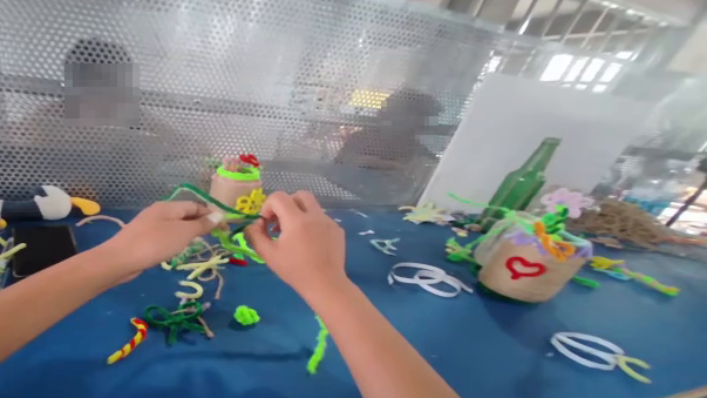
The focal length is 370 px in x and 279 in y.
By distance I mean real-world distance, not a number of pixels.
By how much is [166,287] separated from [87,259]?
0.208 m

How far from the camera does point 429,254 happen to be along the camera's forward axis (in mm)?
732

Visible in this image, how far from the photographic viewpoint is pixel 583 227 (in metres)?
1.219

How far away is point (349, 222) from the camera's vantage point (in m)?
0.842

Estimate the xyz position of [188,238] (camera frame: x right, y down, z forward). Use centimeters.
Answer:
(-12.3, 3.8, 26.6)

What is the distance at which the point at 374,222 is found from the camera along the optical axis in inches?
34.99

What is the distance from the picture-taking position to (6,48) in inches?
126.60

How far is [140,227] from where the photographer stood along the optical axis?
0.237 meters

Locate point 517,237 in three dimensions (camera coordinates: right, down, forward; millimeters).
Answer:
(210, 74, 600)

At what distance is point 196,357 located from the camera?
287mm

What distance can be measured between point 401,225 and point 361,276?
36.1cm

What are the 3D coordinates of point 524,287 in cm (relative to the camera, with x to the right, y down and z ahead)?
(21.6, 15.9, 58.1)

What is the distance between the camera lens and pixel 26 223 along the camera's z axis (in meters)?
0.468

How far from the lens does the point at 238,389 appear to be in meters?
0.270
